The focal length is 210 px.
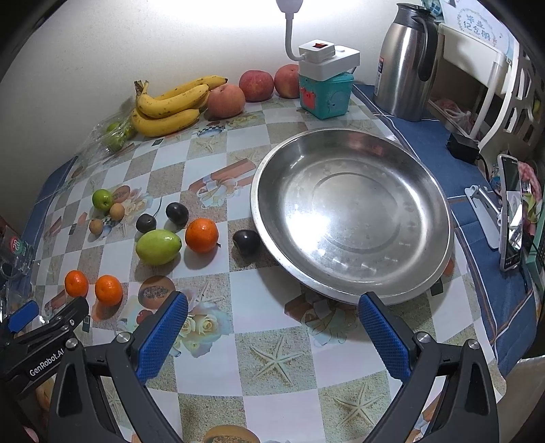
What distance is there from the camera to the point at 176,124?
0.330 meters

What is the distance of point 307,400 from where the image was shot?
0.452ft

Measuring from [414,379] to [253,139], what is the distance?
0.331m

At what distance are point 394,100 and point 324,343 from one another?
0.451 metres

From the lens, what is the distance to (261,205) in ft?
0.674

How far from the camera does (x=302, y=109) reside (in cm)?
34.4

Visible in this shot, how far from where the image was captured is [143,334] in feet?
0.219

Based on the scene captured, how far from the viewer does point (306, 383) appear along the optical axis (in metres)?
0.146

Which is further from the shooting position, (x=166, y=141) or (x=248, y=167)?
(x=166, y=141)

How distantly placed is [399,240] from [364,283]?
6.8 cm

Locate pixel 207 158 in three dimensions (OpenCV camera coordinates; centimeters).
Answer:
(-9.6, -11.4, 28.9)

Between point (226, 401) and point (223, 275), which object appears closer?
point (226, 401)

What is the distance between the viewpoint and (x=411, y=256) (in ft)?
0.625

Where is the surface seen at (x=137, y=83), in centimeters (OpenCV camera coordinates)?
(-28.7, -32.4, 29.0)

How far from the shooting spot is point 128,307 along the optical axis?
190mm

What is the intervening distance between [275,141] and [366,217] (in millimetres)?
173

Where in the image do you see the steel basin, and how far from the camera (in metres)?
(350, 218), 0.223 metres

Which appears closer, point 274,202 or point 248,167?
point 274,202
